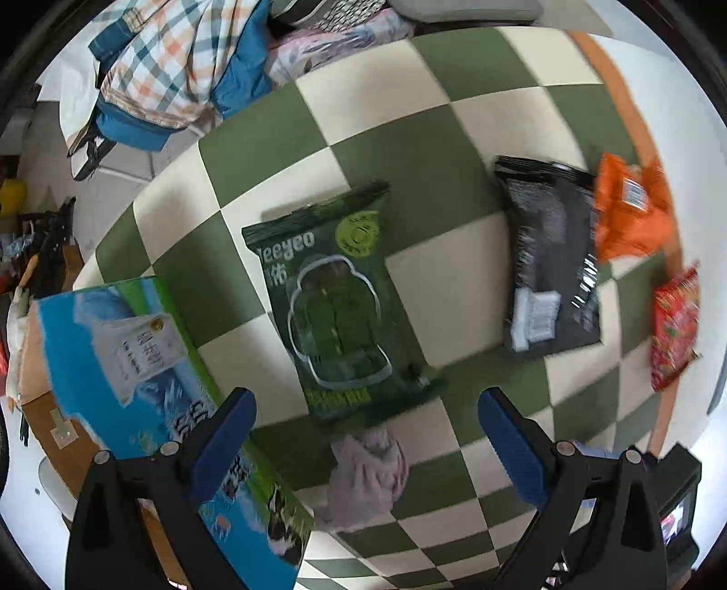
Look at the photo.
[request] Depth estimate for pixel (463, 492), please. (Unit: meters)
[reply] 0.200 m
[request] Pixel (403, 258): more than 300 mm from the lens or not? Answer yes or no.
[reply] No
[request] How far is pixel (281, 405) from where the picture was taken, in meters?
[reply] 0.187 m
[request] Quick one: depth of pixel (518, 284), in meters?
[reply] 0.139 m
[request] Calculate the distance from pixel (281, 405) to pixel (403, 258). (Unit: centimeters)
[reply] 13.3 cm
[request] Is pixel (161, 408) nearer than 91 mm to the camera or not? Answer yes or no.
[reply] No
